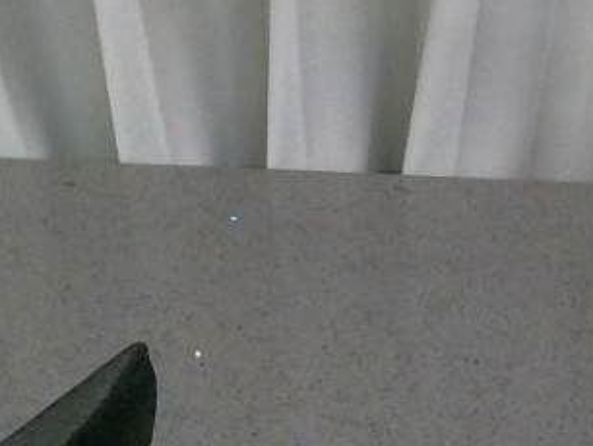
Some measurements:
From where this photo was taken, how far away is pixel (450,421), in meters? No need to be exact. About 0.43 m.
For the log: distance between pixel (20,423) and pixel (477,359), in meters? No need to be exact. About 0.27 m.
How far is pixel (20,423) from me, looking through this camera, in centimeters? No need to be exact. About 45 cm.
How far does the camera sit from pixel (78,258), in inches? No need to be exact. About 23 in.
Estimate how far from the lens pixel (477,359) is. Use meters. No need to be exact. About 0.47 m.
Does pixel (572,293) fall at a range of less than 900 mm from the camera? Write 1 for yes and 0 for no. 1
